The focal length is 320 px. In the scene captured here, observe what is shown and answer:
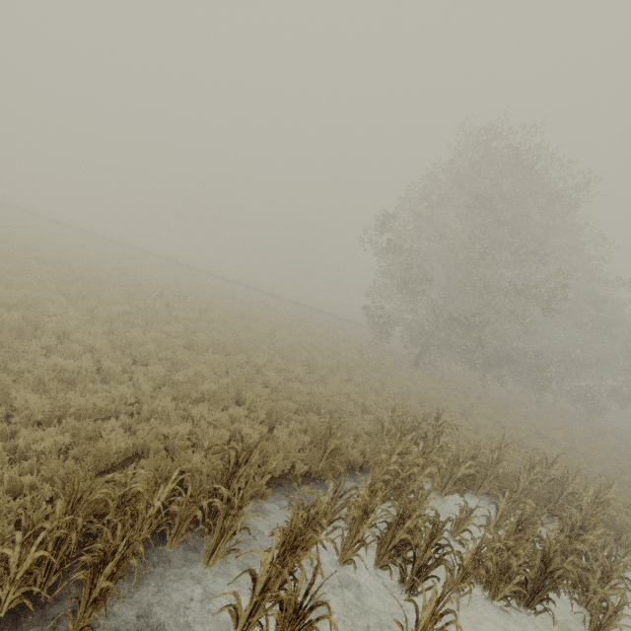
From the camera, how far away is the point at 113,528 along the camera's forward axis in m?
4.18

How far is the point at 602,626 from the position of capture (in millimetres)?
5867

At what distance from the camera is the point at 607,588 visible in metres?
6.26

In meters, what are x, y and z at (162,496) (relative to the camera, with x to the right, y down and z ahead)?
(-2.10, 2.47, 4.31)

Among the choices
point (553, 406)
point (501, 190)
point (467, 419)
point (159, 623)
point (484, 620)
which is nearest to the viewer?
point (159, 623)

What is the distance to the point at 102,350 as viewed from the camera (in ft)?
29.6

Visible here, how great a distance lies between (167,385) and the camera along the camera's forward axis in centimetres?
896

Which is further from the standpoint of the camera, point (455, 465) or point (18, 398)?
point (455, 465)

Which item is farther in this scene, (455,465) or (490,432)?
(490,432)

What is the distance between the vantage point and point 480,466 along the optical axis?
9.13 m

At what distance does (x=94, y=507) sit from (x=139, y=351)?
20.3ft

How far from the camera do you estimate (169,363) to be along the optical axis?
1010cm

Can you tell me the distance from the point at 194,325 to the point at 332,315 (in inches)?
968

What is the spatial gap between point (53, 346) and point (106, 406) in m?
3.23

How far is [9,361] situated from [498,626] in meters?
11.5

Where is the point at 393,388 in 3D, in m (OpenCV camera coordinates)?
(4.10, 3.84, 16.50)

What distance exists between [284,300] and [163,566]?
32869 millimetres

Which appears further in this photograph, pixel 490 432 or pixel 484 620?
pixel 490 432

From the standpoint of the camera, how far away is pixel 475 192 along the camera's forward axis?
19.9m

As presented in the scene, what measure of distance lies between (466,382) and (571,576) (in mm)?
24351

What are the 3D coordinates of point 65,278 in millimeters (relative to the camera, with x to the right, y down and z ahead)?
(-11827, -1750, 14930)

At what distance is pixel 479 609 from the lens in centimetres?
609

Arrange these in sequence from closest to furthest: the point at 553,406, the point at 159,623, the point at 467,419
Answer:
the point at 159,623
the point at 467,419
the point at 553,406
